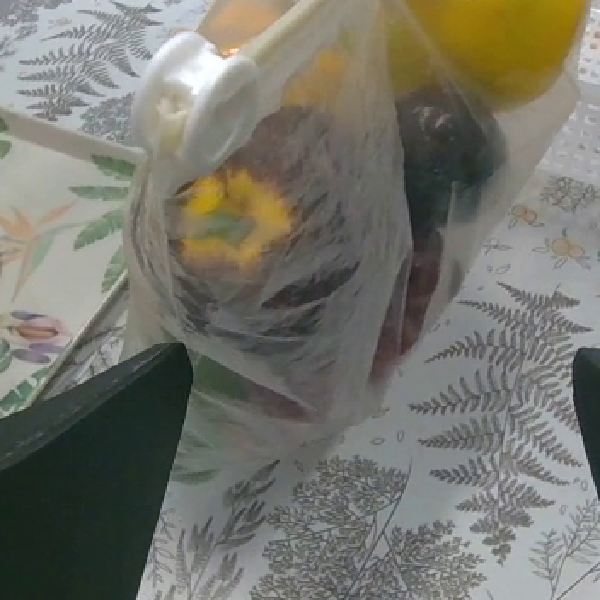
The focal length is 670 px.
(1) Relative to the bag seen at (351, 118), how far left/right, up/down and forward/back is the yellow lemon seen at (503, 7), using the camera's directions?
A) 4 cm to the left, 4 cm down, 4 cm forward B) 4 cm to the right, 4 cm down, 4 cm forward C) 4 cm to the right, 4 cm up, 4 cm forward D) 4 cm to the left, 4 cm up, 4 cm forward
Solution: C) 4 cm to the right, 4 cm up, 4 cm forward
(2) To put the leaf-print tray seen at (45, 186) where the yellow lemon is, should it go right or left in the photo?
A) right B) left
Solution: A) right
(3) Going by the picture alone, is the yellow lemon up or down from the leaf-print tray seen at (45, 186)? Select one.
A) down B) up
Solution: B) up
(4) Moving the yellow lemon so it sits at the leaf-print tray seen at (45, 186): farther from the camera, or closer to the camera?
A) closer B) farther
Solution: B) farther
